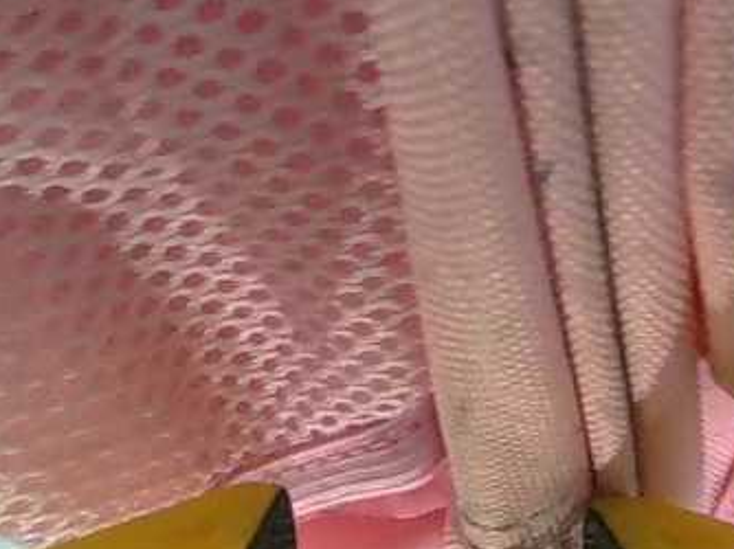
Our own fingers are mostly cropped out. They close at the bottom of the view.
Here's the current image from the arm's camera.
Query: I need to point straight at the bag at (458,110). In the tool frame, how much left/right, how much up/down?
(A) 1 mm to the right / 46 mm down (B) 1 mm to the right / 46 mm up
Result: B
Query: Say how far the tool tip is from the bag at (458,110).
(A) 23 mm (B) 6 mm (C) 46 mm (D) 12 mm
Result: C
